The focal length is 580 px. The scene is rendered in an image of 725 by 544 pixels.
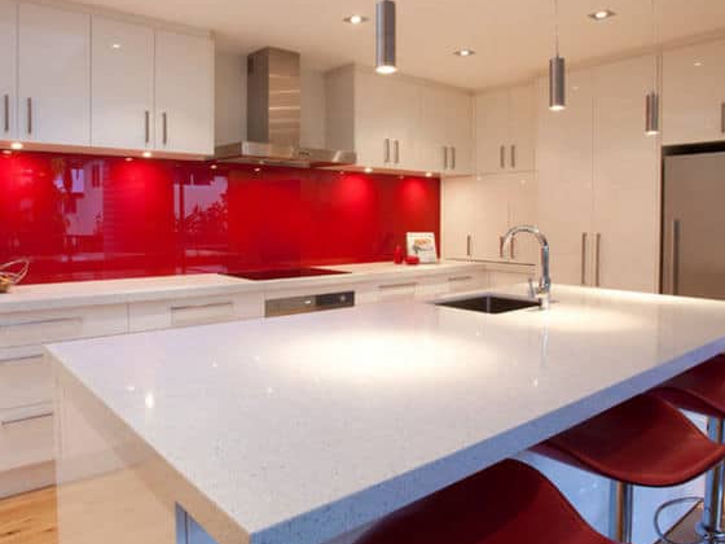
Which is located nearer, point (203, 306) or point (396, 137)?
point (203, 306)

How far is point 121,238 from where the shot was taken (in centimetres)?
336

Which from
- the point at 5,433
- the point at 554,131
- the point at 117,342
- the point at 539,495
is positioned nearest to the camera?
the point at 539,495

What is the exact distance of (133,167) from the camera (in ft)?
11.1

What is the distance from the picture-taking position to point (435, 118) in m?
4.67

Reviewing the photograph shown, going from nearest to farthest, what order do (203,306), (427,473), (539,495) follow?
(427,473) < (539,495) < (203,306)

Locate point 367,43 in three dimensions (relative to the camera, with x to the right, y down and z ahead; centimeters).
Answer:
(2, -148, 365)

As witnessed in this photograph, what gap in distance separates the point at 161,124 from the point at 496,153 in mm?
2797

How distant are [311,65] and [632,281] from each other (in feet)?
8.81

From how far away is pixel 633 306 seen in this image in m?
2.34

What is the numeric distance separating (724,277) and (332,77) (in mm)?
2900

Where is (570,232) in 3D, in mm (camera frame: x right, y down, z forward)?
(1471, -291, 4188)

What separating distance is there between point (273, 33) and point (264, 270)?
1564mm

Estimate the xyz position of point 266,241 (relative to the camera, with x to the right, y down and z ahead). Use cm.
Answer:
(-69, -22, 405)

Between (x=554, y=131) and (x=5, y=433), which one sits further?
(x=554, y=131)

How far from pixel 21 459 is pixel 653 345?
2631mm

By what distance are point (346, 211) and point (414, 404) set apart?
11.8ft

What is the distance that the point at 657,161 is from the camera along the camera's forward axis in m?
3.74

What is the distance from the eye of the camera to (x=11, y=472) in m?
2.64

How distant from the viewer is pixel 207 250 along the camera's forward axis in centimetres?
374

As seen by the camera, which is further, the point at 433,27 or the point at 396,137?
the point at 396,137

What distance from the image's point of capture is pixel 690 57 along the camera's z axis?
11.6 ft

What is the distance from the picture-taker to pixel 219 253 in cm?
379
